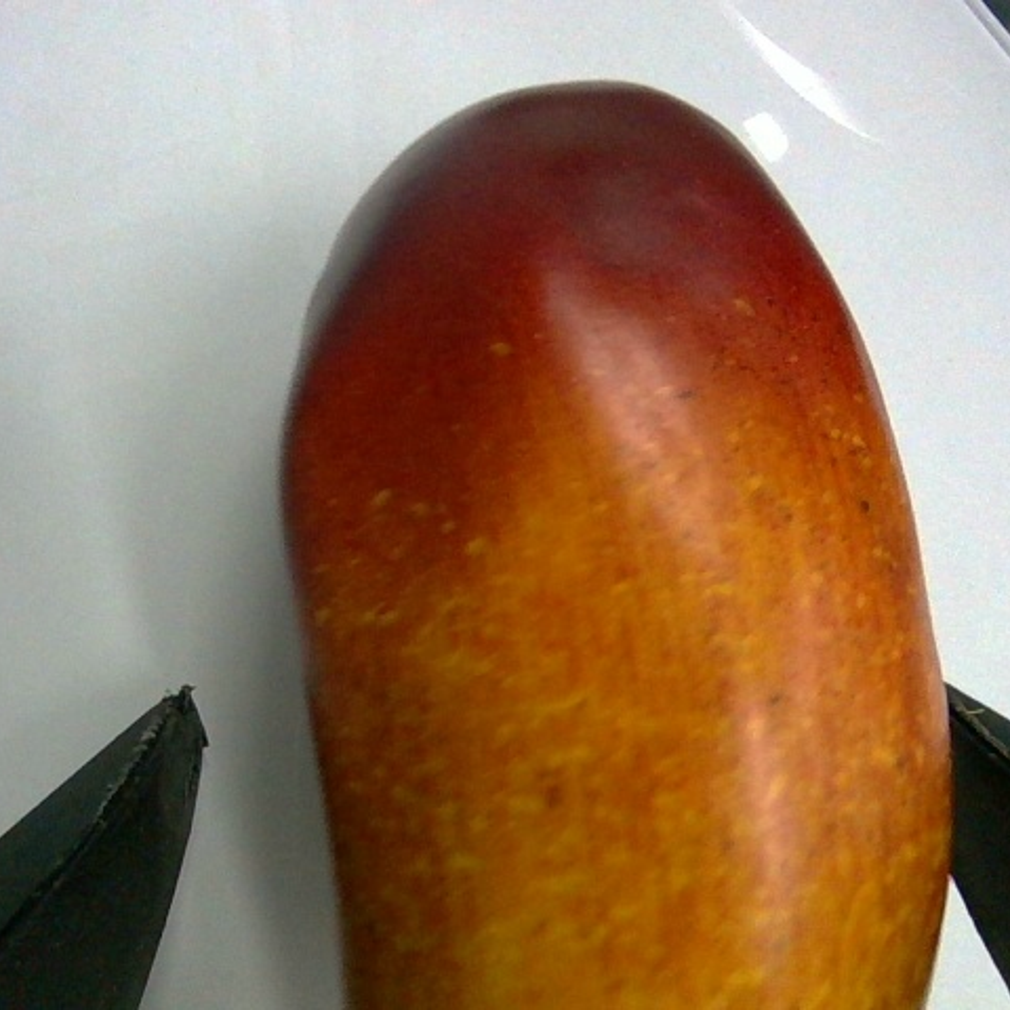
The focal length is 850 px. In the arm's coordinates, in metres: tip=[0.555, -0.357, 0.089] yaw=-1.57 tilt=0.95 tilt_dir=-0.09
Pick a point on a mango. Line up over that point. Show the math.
Mango: at (621, 592)
Going straight down, the gripper lands at: (547, 713)
Offset right in the image ≈ -0.003 m
Offset up in the image ≈ 0.001 m
Image right, in the arm's axes = (cos(yaw), sin(yaw)) = (cos(-1.57), sin(-1.57)) = (0.001, -1.000)
Image up, in the arm's axes = (-sin(yaw), cos(yaw)) = (1.000, 0.001)
Move = offset right × image right + offset up × image up = -0.003 × (0.001, -1.000) + 0.001 × (1.000, 0.001) = (0.001, 0.003) m
Target = tip + move = (0.555, -0.357) + (0.001, 0.003) = (0.556, -0.354) m
Length of the move = √(0.001² + 0.003²) = 0.003 m
Lined up before moving (within 0.02 m)? 0.003 < 0.02, so yes
